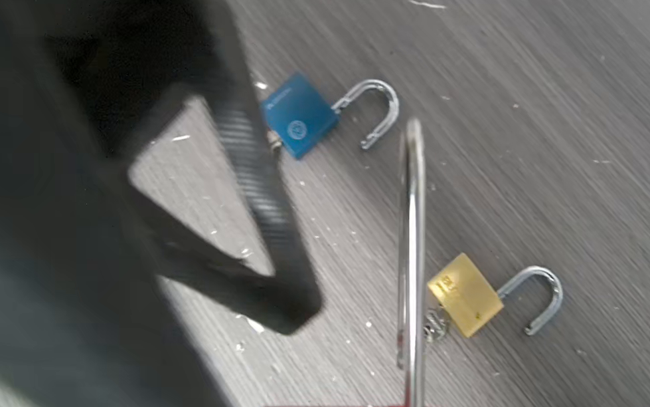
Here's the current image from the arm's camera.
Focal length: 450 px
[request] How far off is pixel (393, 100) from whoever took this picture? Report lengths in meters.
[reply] 0.274 meters.
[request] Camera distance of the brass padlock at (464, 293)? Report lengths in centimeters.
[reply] 23.6 centimeters.
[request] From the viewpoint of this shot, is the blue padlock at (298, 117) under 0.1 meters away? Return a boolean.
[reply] False
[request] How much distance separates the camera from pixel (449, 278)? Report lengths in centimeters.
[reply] 23.9 centimeters.
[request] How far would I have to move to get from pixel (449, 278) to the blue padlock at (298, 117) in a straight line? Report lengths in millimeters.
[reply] 121 millimeters.
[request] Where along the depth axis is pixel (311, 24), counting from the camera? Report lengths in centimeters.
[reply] 29.5 centimeters.
